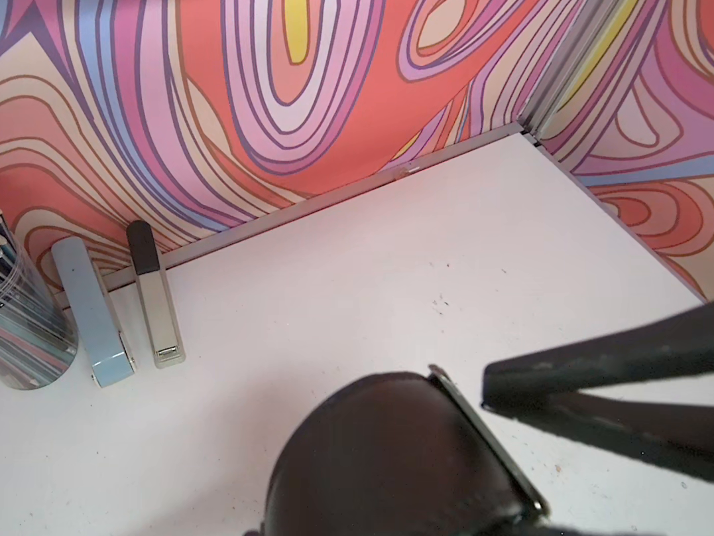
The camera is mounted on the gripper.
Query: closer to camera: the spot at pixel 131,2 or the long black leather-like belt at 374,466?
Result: long black leather-like belt at 374,466
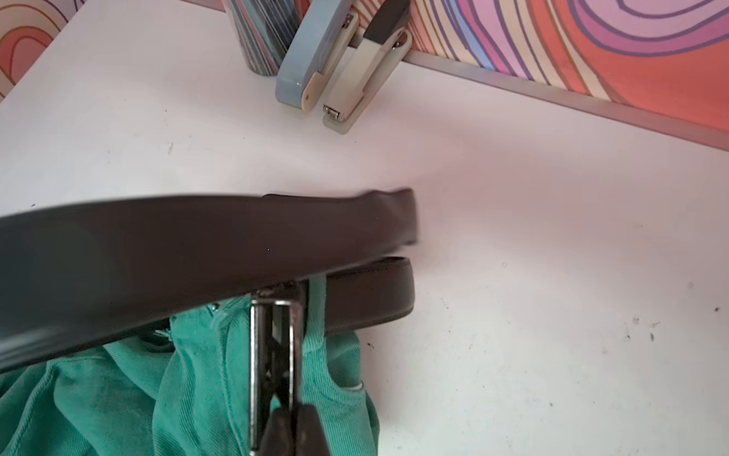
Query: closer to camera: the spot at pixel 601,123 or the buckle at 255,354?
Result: buckle at 255,354
